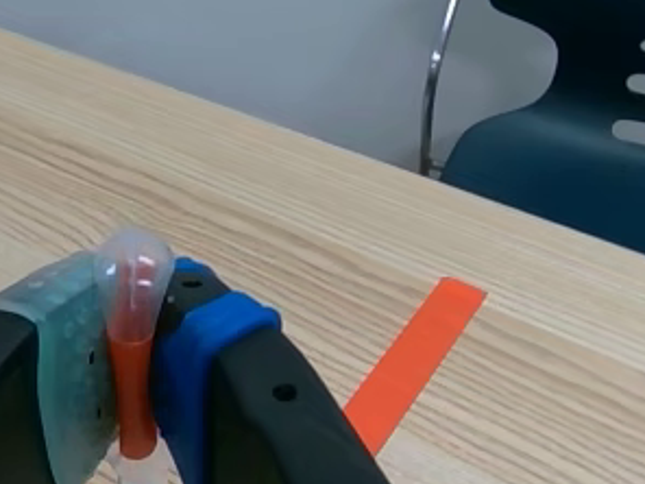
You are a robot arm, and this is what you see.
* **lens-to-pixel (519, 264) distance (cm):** 38.1
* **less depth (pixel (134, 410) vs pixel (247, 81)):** pixel (134, 410)
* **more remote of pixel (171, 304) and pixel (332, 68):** pixel (332, 68)
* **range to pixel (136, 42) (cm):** 101.1
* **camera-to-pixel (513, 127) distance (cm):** 103.4
